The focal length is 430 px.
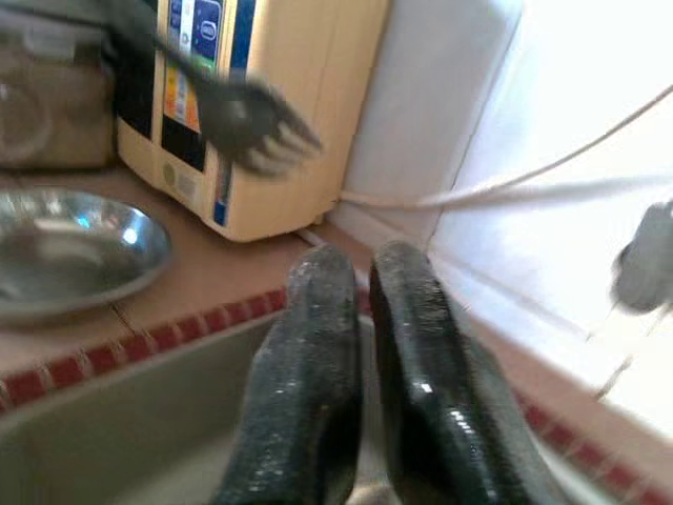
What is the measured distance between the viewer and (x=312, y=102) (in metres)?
0.359

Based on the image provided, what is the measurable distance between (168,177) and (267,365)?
380mm

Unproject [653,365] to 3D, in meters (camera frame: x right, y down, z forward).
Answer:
(0.244, 0.090, 0.315)

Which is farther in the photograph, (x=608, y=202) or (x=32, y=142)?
(x=32, y=142)

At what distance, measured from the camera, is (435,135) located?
402 millimetres

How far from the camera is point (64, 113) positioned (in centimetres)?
41.0

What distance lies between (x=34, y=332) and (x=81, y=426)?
0.211 feet

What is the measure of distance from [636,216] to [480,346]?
1.043 ft

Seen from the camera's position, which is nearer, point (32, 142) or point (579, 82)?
point (579, 82)

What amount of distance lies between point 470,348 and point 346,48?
353 mm

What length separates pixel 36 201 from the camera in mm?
334

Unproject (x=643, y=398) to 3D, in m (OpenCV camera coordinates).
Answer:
(0.241, 0.117, 0.322)

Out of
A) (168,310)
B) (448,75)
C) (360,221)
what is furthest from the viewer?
(360,221)

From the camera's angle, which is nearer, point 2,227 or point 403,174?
point 2,227

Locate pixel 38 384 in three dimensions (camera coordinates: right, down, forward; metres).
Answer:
(-0.164, 0.077, 0.233)

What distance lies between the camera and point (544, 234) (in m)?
0.350

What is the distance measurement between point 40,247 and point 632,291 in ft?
1.383

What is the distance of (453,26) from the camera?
1.239ft

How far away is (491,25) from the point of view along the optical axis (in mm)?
357

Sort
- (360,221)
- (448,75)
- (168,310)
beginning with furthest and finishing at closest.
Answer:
1. (360,221)
2. (448,75)
3. (168,310)

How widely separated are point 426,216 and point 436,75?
134 millimetres

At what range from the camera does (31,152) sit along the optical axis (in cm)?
40.7

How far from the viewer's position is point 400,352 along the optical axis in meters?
0.063
